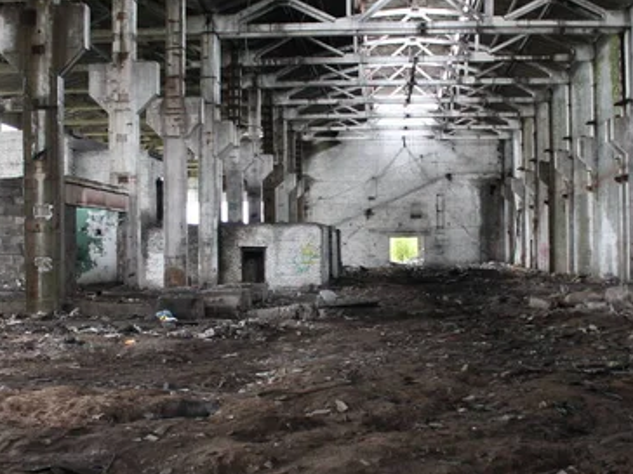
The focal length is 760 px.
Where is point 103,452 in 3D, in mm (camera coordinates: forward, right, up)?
(4744, -1305, -1326)

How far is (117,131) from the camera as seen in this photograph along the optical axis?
15.9 meters

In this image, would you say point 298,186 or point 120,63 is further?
point 298,186

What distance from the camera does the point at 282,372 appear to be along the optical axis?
301 inches

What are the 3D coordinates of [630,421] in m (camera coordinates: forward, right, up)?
(5.29, 2.25, -1.32)

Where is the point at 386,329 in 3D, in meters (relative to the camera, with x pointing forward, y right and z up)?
(11.75, 1.10, -1.44)

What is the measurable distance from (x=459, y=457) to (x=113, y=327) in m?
8.09

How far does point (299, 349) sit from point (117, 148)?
833 cm

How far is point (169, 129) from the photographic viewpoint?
1857 cm

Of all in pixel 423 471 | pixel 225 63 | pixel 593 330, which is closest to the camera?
pixel 423 471

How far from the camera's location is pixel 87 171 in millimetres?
23097

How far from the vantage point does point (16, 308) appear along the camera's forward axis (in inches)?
527

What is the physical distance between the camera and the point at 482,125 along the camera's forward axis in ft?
124

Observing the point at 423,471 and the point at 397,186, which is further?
the point at 397,186

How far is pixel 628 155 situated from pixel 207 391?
1740 centimetres

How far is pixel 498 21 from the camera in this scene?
2074 centimetres

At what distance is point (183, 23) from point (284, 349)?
38.9 feet

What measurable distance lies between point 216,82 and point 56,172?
29.0 feet

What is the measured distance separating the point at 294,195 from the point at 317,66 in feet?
27.8

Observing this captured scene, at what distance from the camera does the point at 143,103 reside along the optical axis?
52.1ft

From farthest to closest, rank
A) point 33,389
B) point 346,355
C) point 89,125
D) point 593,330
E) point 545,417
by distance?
point 89,125, point 593,330, point 346,355, point 33,389, point 545,417

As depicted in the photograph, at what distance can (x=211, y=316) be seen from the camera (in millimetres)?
13409

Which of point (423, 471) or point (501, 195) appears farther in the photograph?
point (501, 195)
